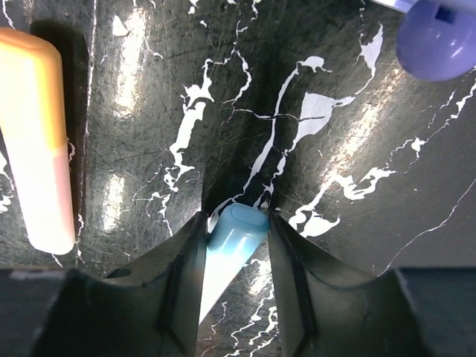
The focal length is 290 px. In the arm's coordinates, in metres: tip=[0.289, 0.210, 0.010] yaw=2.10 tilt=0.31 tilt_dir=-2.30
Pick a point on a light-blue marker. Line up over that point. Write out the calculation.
Light-blue marker: at (231, 249)
Spot straight below the gripper: (237, 219)
Offset right in the image ~ -0.001 m
Offset up in the image ~ -0.005 m
Image right, in the arm's axes = (cos(yaw), sin(yaw)) = (cos(2.10), sin(2.10)) = (-0.505, 0.863)
Image up, in the arm's axes = (-sin(yaw), cos(yaw)) = (-0.863, -0.505)
Move = offset right * image right + offset up * image up = -0.001 * (-0.505, 0.863) + (-0.005) * (-0.863, -0.505) = (0.005, 0.002) m
New position = tip + move = (0.289, 0.210) + (0.005, 0.002) = (0.294, 0.212) m
Length of the move = sqrt(0.005**2 + 0.002**2) = 0.005 m
Lined up before the move (within 0.02 m)? 0.005 < 0.02, so yes
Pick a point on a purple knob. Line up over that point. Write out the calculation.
Purple knob: at (435, 38)
Spot straight below the gripper: (237, 219)
Offset right in the image ~ 0.048 m
Offset up in the image ~ 0.089 m
Image right, in the arm's axes = (cos(yaw), sin(yaw)) = (cos(2.10), sin(2.10)) = (-0.505, 0.863)
Image up, in the arm's axes = (-sin(yaw), cos(yaw)) = (-0.863, -0.505)
Move = offset right * image right + offset up * image up = 0.048 * (-0.505, 0.863) + 0.089 * (-0.863, -0.505) = (-0.101, -0.004) m
New position = tip + move = (0.289, 0.210) + (-0.101, -0.004) = (0.188, 0.206) m
Length of the move = sqrt((-0.101)**2 + (-0.004)**2) = 0.101 m
Lined up before the move (within 0.02 m)? 0.101 >= 0.02, so no
